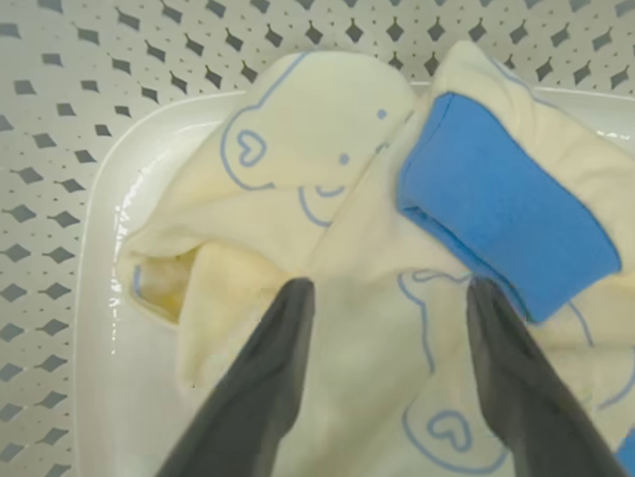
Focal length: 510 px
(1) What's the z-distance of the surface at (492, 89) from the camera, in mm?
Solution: 124 mm
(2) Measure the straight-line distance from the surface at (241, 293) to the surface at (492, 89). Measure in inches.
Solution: 3.2 in
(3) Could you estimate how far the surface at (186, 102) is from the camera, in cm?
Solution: 16.7 cm
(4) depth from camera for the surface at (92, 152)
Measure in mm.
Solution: 174 mm
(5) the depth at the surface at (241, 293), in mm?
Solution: 131 mm
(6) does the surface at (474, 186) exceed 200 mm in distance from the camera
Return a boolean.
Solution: False
